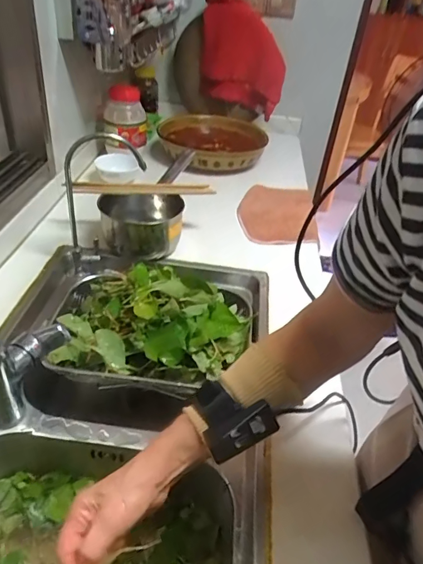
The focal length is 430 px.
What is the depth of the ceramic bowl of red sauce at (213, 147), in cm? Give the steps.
Opposite edges: (157, 127), (265, 147)
Physical span ≈ 31.8 cm
Span in the image = √((265 − 157)² + (147 − 127)²) = 110 px
Depth = focal length × physical span ÷ span in the image = 430 × 31.8 ÷ 110 = 124.3 cm
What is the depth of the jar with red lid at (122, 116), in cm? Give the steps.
Opposite edges: (133, 85), (133, 146)
Physical span ≈ 15.9 cm
Span in the image = 146 − 85 = 61 px
Depth = focal length × physical span ÷ span in the image = 430 × 15.9 ÷ 61 = 112.1 cm
